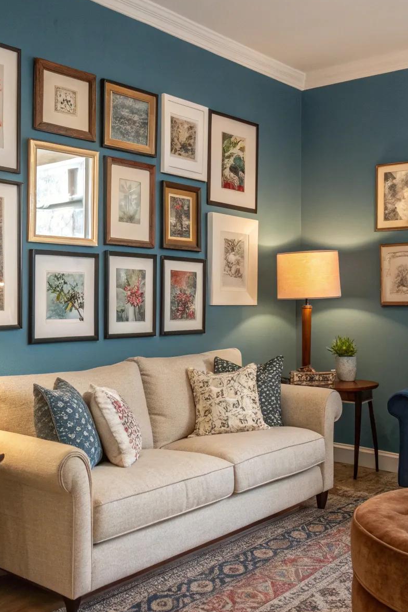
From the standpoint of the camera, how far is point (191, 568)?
2.95m

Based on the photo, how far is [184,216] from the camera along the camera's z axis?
426cm

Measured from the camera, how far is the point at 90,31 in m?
3.67

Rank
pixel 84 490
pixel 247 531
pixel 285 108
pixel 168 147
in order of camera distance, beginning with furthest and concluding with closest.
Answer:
pixel 285 108, pixel 168 147, pixel 247 531, pixel 84 490

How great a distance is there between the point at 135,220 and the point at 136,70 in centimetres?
89

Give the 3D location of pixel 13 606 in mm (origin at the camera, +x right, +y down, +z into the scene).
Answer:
(-744, 1168, 2568)

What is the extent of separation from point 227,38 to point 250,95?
48cm

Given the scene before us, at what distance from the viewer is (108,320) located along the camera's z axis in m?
3.77

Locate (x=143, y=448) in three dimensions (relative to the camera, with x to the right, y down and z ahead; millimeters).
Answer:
(-310, 720, 3348)

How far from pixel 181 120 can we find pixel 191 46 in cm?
52

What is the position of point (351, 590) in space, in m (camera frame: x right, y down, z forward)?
(0.59, 1.13, 2.62)

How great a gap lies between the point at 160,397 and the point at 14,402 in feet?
2.83

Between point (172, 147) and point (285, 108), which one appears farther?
point (285, 108)

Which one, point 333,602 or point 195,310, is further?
point 195,310

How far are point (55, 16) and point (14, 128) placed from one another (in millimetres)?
692

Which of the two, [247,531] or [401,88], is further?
[401,88]

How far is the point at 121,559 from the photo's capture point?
2.55 meters

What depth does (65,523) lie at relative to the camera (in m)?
2.36

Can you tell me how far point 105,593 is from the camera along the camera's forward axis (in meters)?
2.67

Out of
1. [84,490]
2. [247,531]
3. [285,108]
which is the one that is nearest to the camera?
[84,490]

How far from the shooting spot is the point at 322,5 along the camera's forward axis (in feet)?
12.9

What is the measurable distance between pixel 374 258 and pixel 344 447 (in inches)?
56.1

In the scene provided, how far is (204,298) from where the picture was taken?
174 inches
